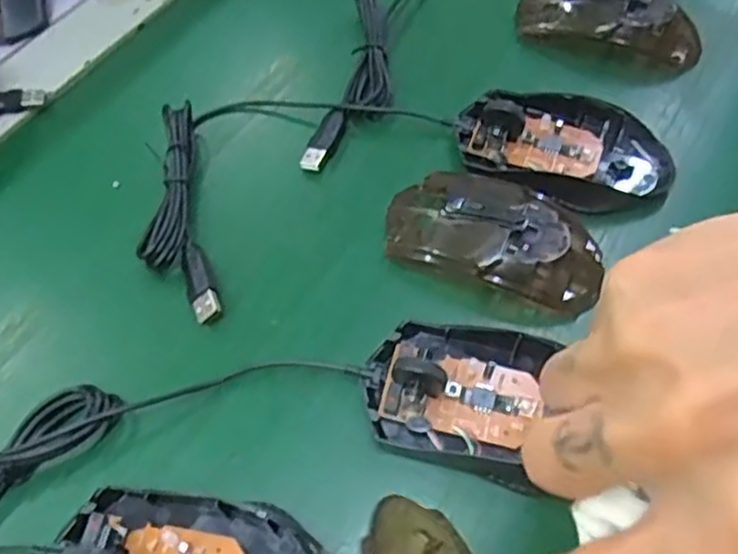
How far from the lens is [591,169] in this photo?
383 millimetres

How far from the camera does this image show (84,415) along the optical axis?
314 mm

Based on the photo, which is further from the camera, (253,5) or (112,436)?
(253,5)

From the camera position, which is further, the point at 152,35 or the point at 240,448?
the point at 152,35

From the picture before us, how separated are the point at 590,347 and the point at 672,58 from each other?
0.303 metres

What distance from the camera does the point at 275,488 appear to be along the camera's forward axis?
0.314m

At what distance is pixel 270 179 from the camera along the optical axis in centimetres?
39.9

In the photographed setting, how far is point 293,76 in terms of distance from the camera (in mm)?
436

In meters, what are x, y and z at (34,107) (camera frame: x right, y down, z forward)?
(-0.205, -0.103, 0.434)

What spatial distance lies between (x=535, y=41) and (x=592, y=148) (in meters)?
0.098

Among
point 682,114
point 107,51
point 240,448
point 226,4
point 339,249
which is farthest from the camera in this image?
point 226,4

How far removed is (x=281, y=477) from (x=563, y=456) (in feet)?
0.563

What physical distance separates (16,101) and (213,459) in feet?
0.863

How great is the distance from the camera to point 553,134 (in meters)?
0.392

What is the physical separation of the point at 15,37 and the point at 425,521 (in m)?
0.420

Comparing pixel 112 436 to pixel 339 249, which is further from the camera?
pixel 339 249

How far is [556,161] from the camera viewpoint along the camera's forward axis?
38.4 cm

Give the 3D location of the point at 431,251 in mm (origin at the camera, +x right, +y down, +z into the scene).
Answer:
(30, -12, 346)

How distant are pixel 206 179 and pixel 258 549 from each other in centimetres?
20.8

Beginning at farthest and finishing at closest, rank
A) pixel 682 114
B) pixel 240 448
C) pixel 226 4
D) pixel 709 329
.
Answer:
pixel 226 4
pixel 682 114
pixel 240 448
pixel 709 329

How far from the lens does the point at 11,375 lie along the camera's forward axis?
1.109 ft

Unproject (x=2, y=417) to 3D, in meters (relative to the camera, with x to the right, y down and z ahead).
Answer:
(-0.168, 0.065, 0.325)

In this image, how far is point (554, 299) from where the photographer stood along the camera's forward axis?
33.7 cm
